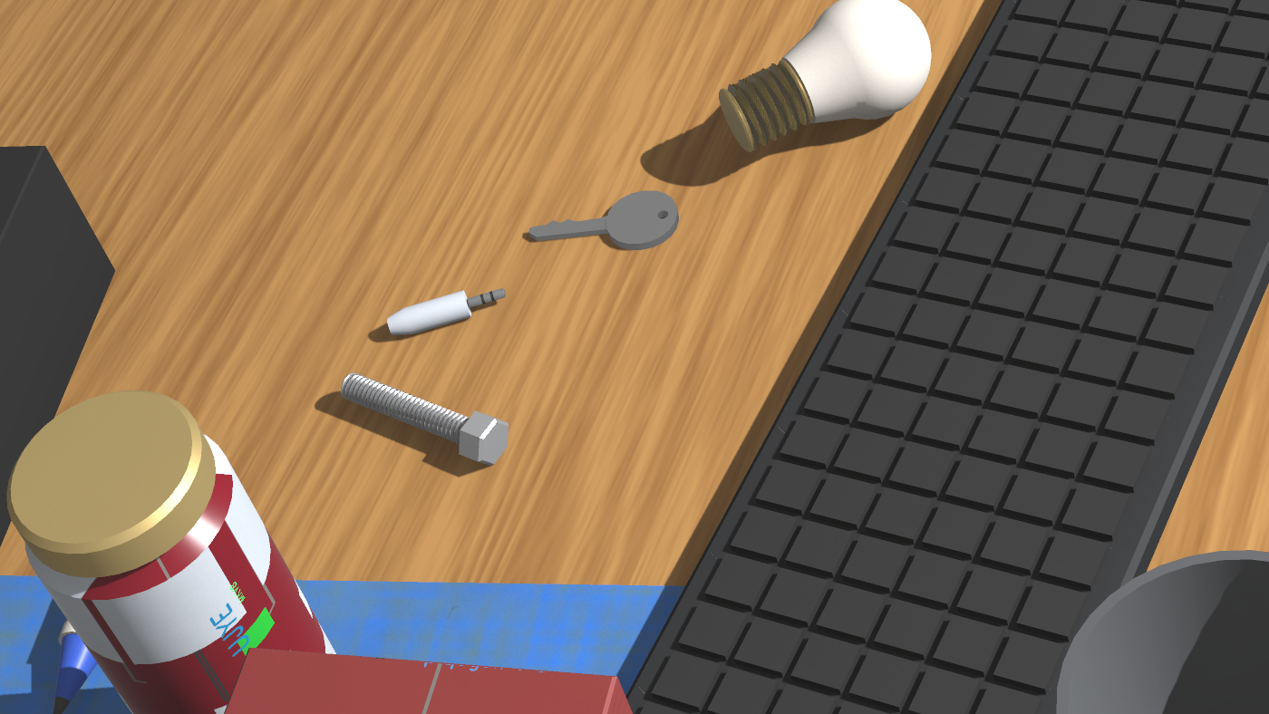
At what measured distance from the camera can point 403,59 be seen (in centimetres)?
100.1

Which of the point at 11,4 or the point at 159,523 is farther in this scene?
the point at 11,4

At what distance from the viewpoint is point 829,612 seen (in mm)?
762

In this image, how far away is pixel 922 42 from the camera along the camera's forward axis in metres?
0.896

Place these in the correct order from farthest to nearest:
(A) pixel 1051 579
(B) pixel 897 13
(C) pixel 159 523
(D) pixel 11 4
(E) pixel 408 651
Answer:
(D) pixel 11 4
(B) pixel 897 13
(E) pixel 408 651
(A) pixel 1051 579
(C) pixel 159 523

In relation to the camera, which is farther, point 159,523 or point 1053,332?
point 1053,332

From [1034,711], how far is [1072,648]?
3.00 inches

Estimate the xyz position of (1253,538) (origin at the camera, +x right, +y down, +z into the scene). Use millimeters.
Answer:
(188, 55, 767)

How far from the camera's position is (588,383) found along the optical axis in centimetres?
86.8

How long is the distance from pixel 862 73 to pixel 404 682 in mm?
385

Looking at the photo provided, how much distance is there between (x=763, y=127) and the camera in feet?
2.941

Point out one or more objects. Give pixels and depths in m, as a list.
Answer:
- bolt [431, 418]: 0.859 m
- key [623, 222]: 0.910 m

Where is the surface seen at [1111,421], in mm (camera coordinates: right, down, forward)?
(148, 20, 785)

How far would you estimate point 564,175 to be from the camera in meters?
0.938

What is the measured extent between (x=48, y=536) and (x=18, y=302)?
236mm

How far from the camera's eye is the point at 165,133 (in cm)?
100.4

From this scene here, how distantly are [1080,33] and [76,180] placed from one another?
0.394 meters

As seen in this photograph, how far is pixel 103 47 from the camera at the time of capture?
104.9 centimetres
